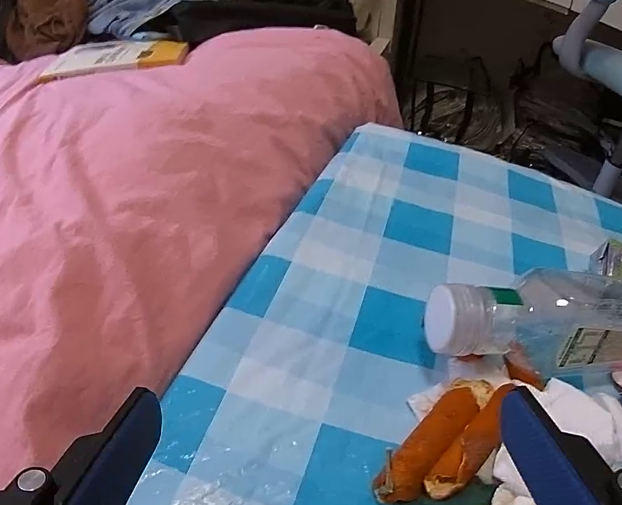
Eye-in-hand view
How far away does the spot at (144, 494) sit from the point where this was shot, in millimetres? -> Roughly 177 millimetres
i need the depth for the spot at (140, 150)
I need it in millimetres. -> Roughly 324 millimetres
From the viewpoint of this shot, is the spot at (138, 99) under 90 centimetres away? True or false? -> True
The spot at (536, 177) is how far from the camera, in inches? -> Roughly 16.6 inches
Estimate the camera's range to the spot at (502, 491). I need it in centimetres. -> Roughly 15.1 centimetres
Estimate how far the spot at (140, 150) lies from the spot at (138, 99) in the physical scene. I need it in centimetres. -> Roughly 10.7 centimetres
